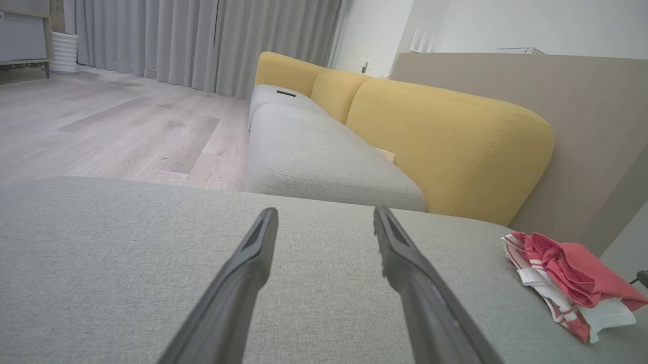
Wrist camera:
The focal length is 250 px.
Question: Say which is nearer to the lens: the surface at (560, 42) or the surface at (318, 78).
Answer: the surface at (560, 42)

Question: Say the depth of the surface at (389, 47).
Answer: about 191.6 cm

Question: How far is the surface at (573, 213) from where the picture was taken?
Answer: about 71.7 cm

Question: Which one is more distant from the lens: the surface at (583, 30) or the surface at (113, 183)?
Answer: the surface at (583, 30)

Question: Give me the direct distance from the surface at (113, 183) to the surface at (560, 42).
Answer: about 166.8 cm

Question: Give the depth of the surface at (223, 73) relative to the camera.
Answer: about 327.5 cm

